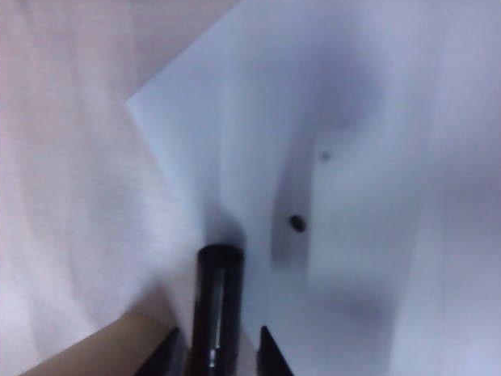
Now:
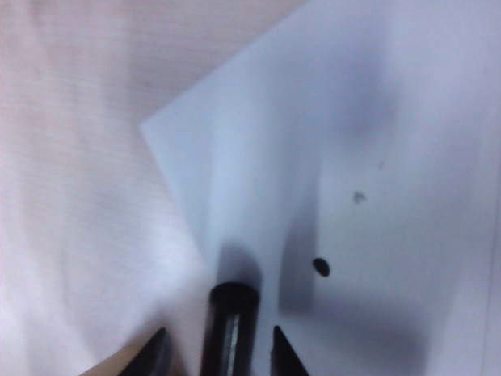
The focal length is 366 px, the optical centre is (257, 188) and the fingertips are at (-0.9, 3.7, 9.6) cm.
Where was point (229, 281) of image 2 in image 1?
[216, 243]
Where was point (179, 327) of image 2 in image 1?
[173, 290]
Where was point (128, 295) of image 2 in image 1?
[126, 265]
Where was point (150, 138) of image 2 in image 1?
[135, 113]
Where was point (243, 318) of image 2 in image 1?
[228, 272]
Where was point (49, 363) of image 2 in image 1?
[54, 337]
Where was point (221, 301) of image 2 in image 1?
[207, 260]
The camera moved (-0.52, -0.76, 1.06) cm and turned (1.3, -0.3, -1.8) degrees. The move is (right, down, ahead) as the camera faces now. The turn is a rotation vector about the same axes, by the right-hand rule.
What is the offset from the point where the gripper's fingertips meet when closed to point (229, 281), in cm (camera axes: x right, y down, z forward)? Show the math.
In image 1: (216, 243)
Lens distortion: small
Corrected for the turn = (216, 243) rotated by (-1.3, 0.3, 1.8) degrees = (216, 250)
Shift in y = 250 - 281 = -31 px
Pixels from centre = 250 - 188 = 62 px
Depth = (focal length · move down - pixels from centre · move ahead) / shift = (366 · (-0.76) - 62 · 1.06) / (-31) = (-278.16 - 65.72) / (-31) = -343.88 / (-31) = 11.1 cm
Right of the camera = (x - centre x) · depth / focal length = (229 - 257) · 11.1 / 366 = -0.8 cm
Down from the camera = (y - centre y) · depth / focal length = (281 - 188) · 11.1 / 366 = 2.8 cm
From the fingertips = (right, down, depth) - fingertips = (-0.8, 2.8, 11.1) - (-0.9, 3.7, 9.6) = (0.1, -0.9, 1.5) cm
Is that point where the fingertips would close? no
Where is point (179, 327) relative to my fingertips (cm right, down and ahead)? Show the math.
In image 1: (173, 290)
Lens distortion: small
Corrected for the turn = (173, 290) rotated by (-1.3, 0.3, 1.8) degrees = (171, 296)
Shift in y = 296 - 327 = -31 px
Pixels from centre = 296 - 188 = 108 px
Depth = (focal length · move down - pixels from centre · move ahead) / shift = (366 · (-0.76) - 108 · 1.06) / (-31) = (-278.16 - 114.48) / (-31) = -392.64 / (-31) = 12.7 cm
Right of the camera = (x - centre x) · depth / focal length = (179 - 257) · 12.7 / 366 = -2.7 cm
Down from the camera = (y - centre y) · depth / focal length = (327 - 188) · 12.7 / 366 = 4.8 cm
From the fingertips = (right, down, depth) - fingertips = (-2.7, 4.8, 12.7) - (-0.9, 3.7, 9.6) = (-1.8, 1.1, 3.1) cm
Is that point where the fingertips would close? no
